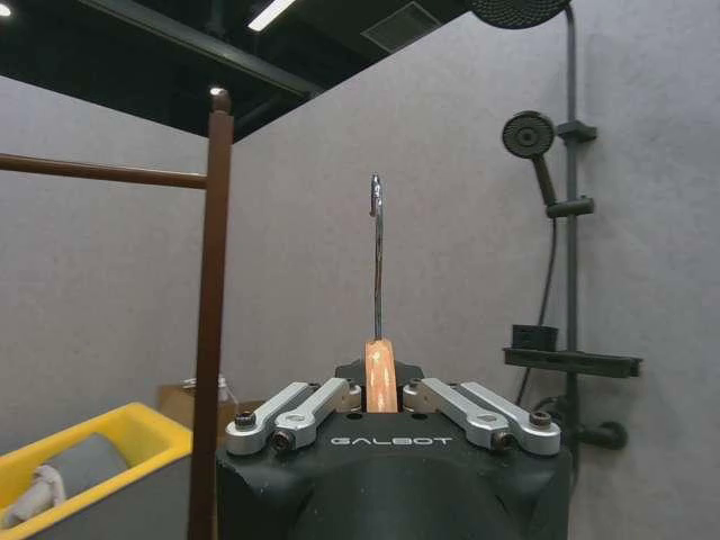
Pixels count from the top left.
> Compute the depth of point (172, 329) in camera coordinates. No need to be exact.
Estimated at 229cm.
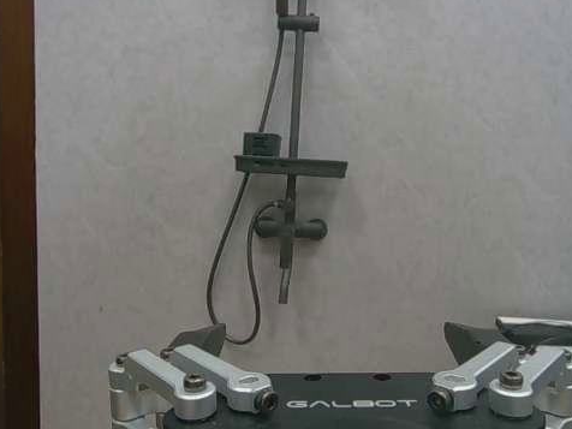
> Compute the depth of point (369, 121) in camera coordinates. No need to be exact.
Estimated at 125cm.
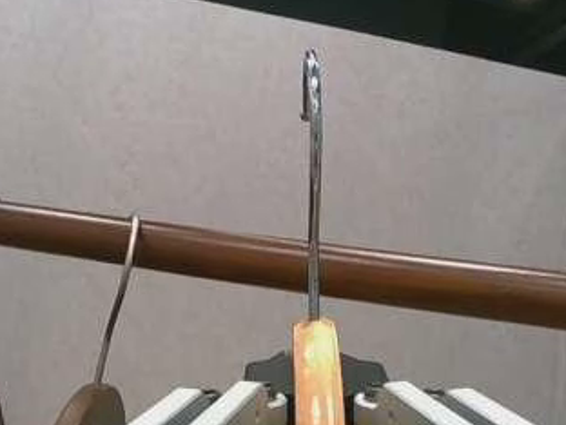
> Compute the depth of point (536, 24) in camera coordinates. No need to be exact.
Estimated at 561cm.
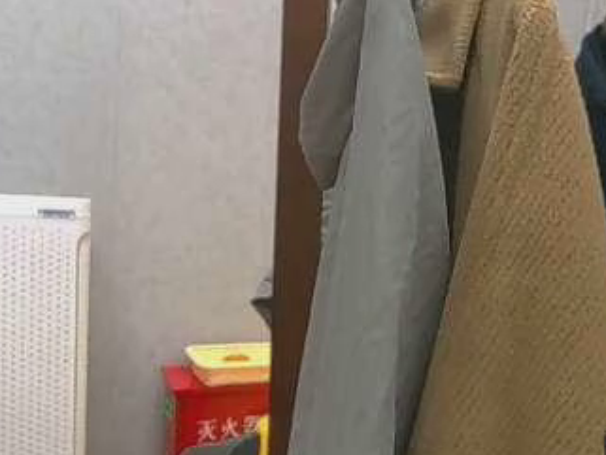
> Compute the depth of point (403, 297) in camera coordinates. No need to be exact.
Estimated at 36cm.
